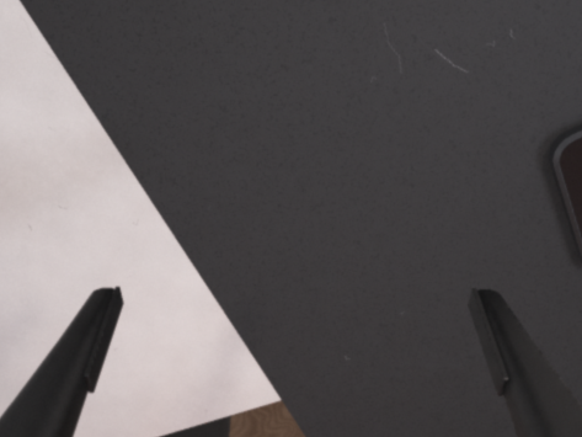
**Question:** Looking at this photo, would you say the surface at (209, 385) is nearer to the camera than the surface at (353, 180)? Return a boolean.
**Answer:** false

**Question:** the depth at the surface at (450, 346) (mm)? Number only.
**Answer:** 312

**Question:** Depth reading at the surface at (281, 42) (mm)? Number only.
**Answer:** 235

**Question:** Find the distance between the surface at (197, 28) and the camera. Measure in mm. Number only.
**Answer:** 232

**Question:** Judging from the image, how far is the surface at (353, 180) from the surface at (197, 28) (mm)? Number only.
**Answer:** 92

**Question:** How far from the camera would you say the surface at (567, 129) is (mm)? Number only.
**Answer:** 256

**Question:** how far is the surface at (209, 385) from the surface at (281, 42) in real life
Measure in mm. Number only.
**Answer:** 187

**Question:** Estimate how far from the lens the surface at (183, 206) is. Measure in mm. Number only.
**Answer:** 269

